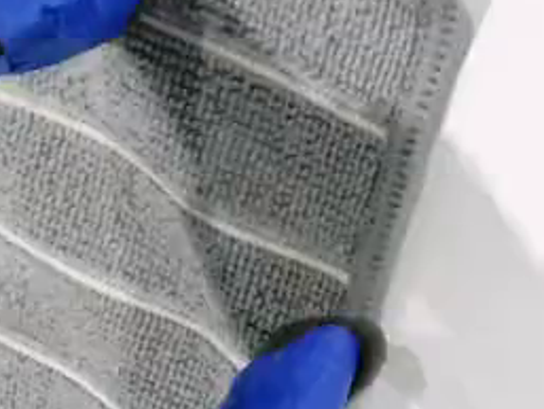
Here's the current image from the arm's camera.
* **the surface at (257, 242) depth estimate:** 18.6 centimetres
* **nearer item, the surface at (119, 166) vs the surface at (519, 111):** The surface at (519, 111)
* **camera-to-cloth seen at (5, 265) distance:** 21.3 centimetres
